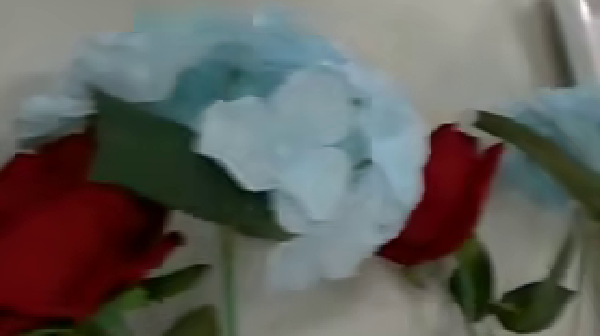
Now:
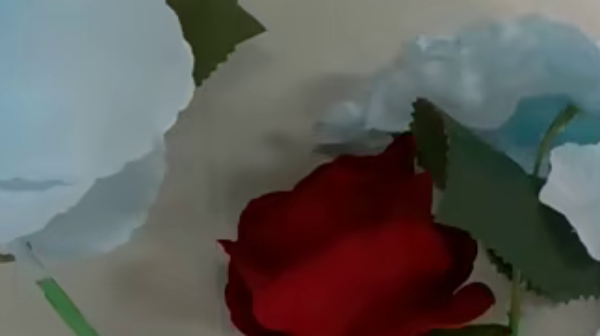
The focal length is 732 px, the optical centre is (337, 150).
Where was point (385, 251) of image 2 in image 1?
[73, 217]
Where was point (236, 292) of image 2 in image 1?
out of view
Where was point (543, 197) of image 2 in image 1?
[195, 148]
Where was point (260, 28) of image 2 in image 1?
out of view
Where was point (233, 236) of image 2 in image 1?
out of view
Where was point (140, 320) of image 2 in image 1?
out of view
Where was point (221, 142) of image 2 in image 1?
out of view
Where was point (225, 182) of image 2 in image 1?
out of view
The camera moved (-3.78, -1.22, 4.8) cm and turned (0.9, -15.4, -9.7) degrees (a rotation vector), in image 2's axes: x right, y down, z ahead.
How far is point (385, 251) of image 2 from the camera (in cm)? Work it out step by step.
Same point in image 1: (73, 217)
Lens distortion: small
Corrected for the turn = (73, 217) rotated by (-0.9, 15.4, 9.7) degrees = (271, 198)
Disparity in x = 271 - 385 = -114 px
Pixels from centre = 271 - 337 = -66 px
Depth = (focal length · move right - pixels from centre · move ahead) / disparity = (732 · (-3.78) - (-66) · 4.8) / (-114) = (-2766.96 - (-316.8)) / (-114) = -2450.16 / (-114) = 21.5 cm
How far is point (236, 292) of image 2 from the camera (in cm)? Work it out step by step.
Same point in image 1: out of view, so can't triangulate
Estimated depth ≈ 24.5 cm
